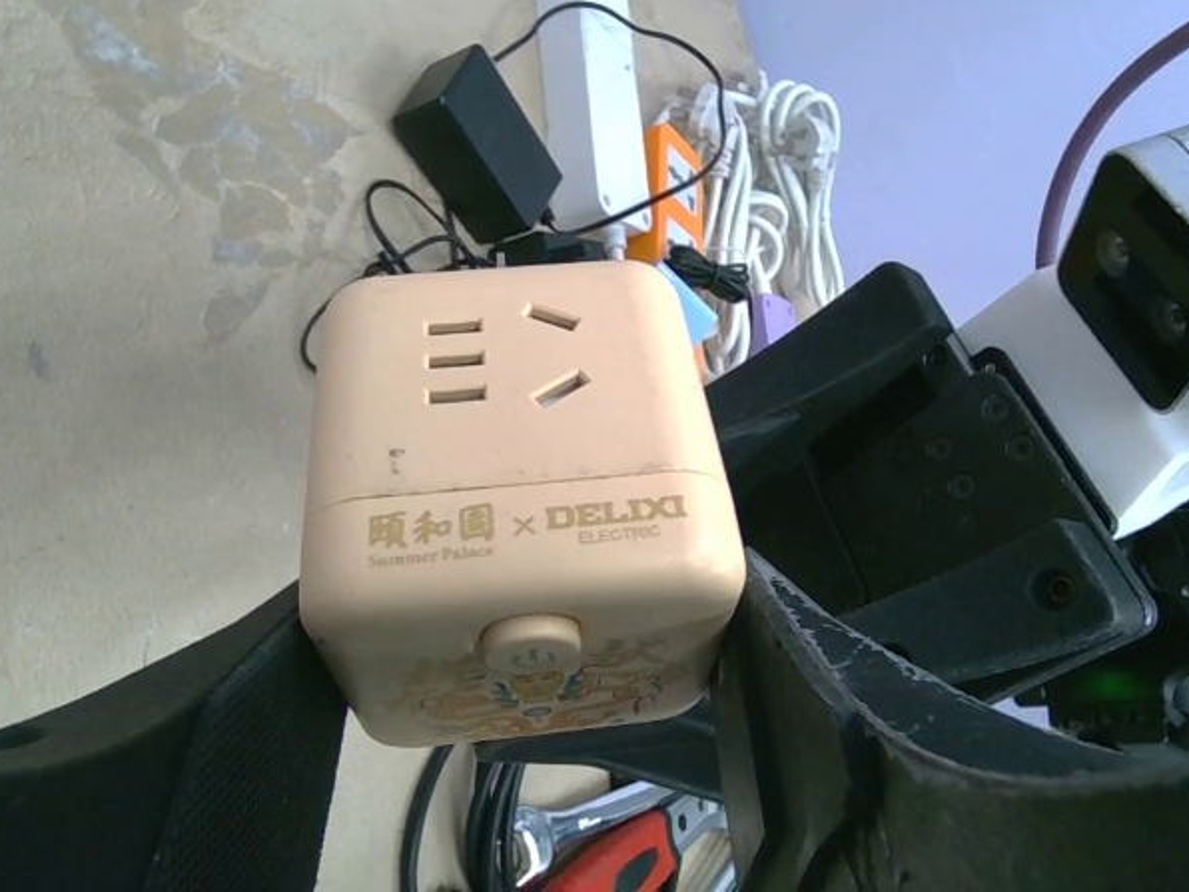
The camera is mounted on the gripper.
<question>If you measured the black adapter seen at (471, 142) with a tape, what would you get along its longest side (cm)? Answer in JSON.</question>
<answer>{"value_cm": 7.8}</answer>
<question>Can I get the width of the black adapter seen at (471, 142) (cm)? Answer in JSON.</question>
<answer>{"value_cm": 5.1}</answer>
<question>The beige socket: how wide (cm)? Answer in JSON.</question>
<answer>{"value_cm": 5.3}</answer>
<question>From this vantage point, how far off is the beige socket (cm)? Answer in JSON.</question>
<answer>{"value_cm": 10.2}</answer>
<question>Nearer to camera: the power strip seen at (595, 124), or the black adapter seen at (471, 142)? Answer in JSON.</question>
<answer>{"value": "black adapter"}</answer>
